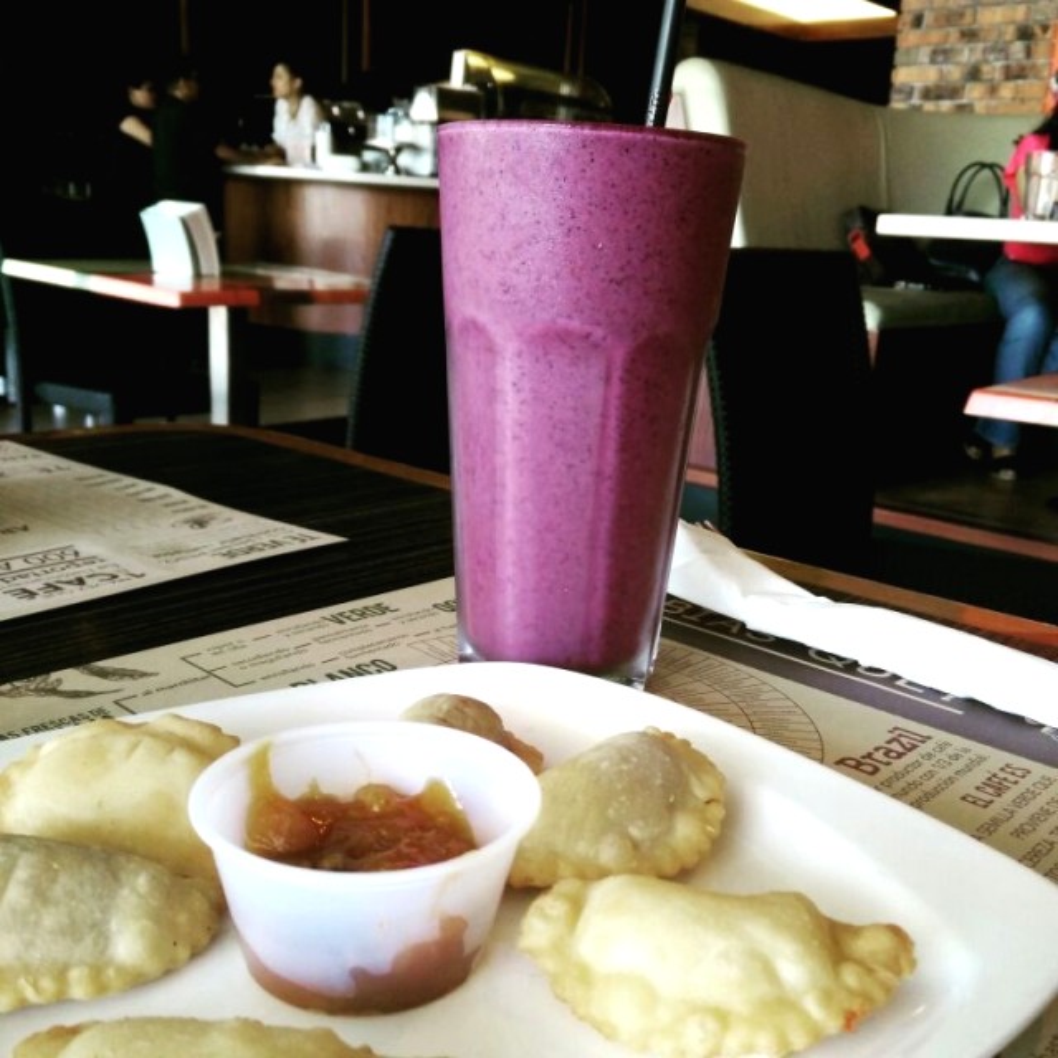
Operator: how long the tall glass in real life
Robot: 0.139 meters
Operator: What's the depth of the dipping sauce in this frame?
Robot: 0.383 meters
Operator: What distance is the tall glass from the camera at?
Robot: 0.447 meters
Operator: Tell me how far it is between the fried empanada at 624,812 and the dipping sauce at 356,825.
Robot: 0.059 meters
